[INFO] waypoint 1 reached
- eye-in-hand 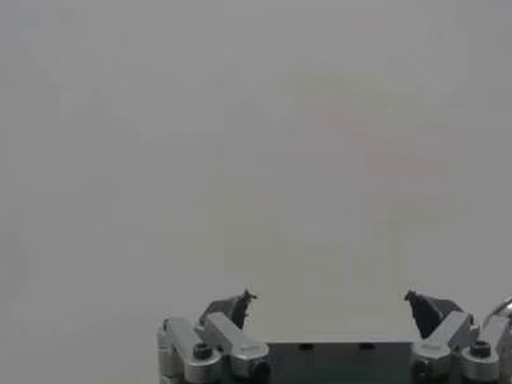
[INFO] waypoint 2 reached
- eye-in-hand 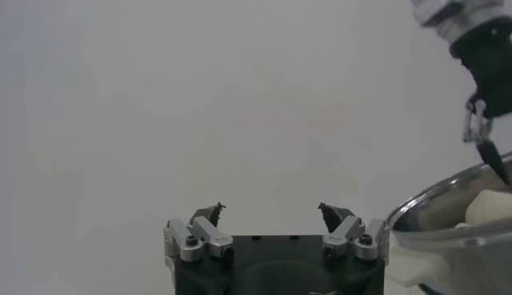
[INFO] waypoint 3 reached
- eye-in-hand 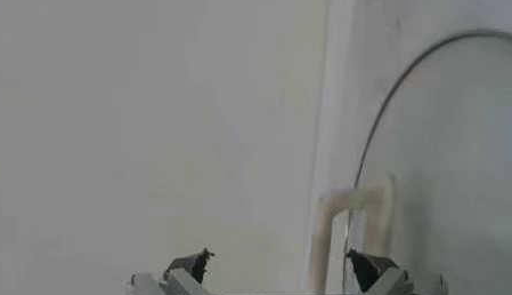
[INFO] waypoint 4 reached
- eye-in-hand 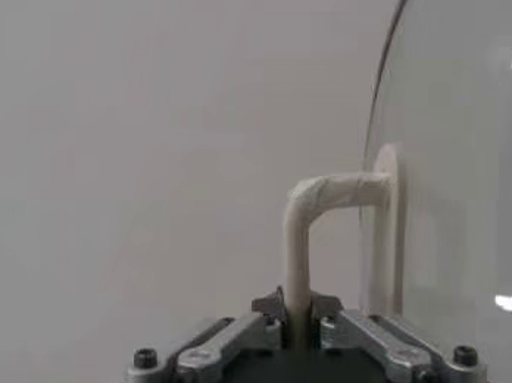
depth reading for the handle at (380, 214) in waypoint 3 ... 0.231 metres
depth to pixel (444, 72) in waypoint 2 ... 0.660 metres
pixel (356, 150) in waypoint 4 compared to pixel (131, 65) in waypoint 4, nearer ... pixel (356, 150) in waypoint 4
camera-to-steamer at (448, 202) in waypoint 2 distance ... 0.405 metres
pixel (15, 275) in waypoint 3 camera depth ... 0.548 metres
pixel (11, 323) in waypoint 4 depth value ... 0.630 metres
